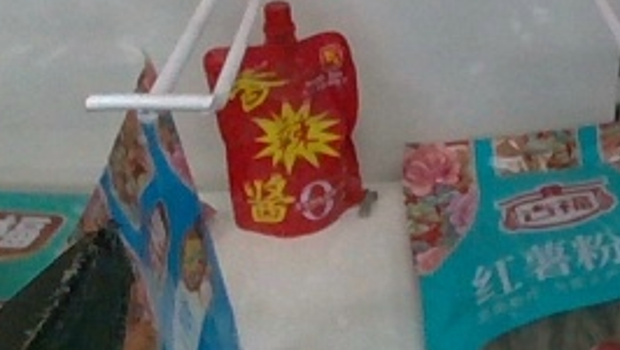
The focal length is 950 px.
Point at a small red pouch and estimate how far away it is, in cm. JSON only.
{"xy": [287, 122], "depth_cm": 63.3}
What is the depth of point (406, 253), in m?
0.653
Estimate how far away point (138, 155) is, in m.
0.410
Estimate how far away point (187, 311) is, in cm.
43.8
